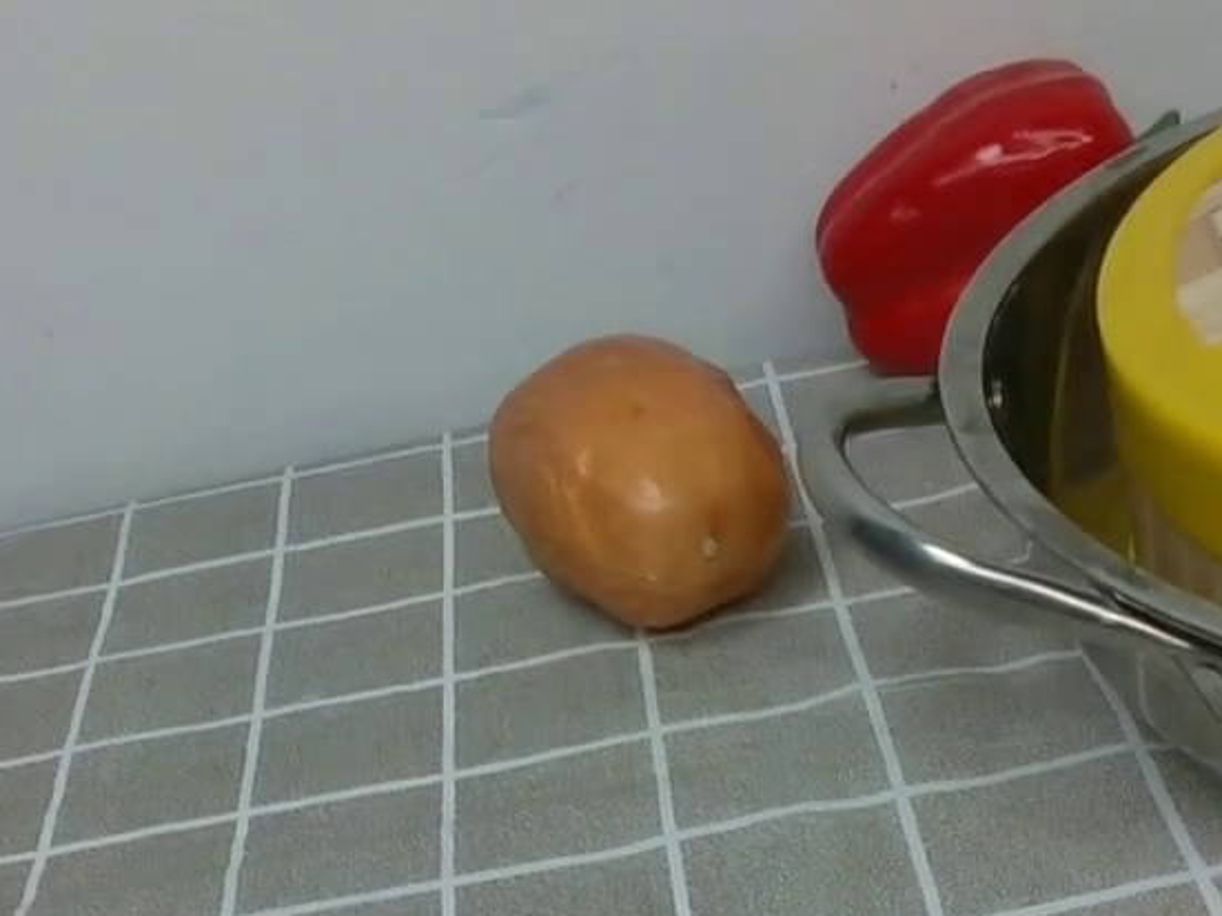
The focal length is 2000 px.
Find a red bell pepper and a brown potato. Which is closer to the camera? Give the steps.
Red bell pepper: pixel (983, 154), depth ≈ 48.9 cm
Brown potato: pixel (628, 442), depth ≈ 43.8 cm
Compare the depths: 43.8 < 48.9
Closer: brown potato
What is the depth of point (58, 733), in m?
0.487
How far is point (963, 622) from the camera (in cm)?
43.5
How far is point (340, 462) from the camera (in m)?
0.581
